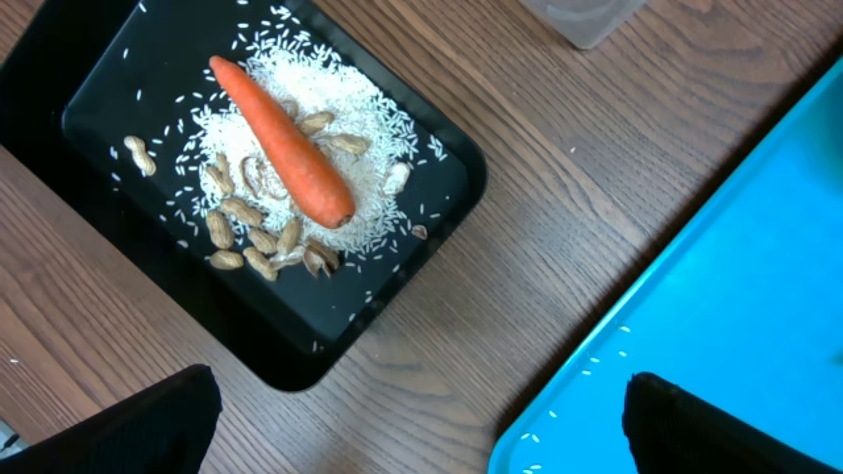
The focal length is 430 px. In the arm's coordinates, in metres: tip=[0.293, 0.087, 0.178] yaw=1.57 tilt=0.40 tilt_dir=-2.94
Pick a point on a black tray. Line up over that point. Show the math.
Black tray: at (71, 83)
Going straight down, the gripper lands at: (446, 274)
Error right in the image ≈ -0.250 m
Error up in the image ≈ 0.123 m
Image right, in the arm's axes = (cos(yaw), sin(yaw)) = (cos(1.57), sin(1.57)) = (0.001, 1.000)
Image up, in the arm's axes = (-sin(yaw), cos(yaw)) = (-1.000, 0.001)
Move = error right × image right + error up × image up = -0.250 × (0.001, 1.000) + 0.123 × (-1.000, 0.001) = (-0.123, -0.250) m
Goal = tip + move = (0.293, 0.087) + (-0.123, -0.250) = (0.170, -0.163) m
Distance to move = √((-0.123)² + (-0.250)²) = 0.279 m
Lined up before the move (within 0.02 m)? 0.279 ≥ 0.02, so no
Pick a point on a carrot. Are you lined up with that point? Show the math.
Carrot: at (320, 192)
Going straight down, the gripper lands at: (446, 274)
Error right in the image ≈ -0.068 m
Error up in the image ≈ 0.050 m
Image right, in the arm's axes = (cos(yaw), sin(yaw)) = (cos(1.57), sin(1.57)) = (0.001, 1.000)
Image up, in the arm's axes = (-sin(yaw), cos(yaw)) = (-1.000, 0.001)
Move = error right × image right + error up × image up = -0.068 × (0.001, 1.000) + 0.050 × (-1.000, 0.001) = (-0.050, -0.068) m
Goal = tip + move = (0.293, 0.087) + (-0.050, -0.068) = (0.243, 0.019) m
Distance to move = √((-0.050)² + (-0.068)²) = 0.084 m
Lined up (within 0.02 m)? 0.084 ≥ 0.02, so no
